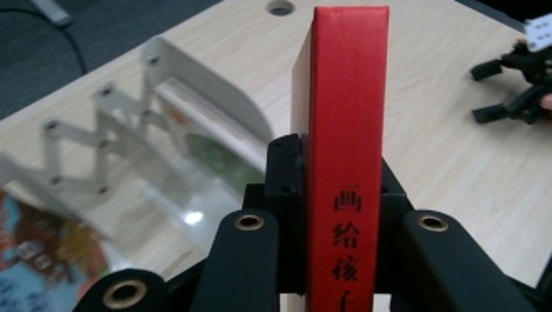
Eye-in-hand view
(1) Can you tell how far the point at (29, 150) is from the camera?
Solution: about 45.6 centimetres
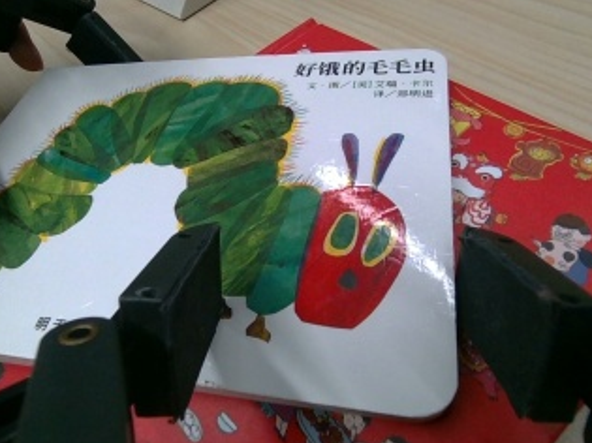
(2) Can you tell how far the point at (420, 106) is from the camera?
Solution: about 13.1 centimetres
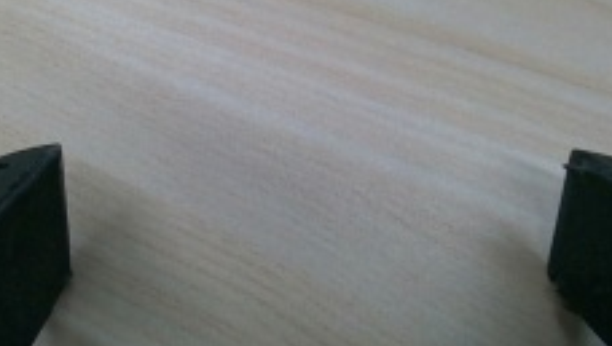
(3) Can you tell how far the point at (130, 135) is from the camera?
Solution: about 11.0 centimetres
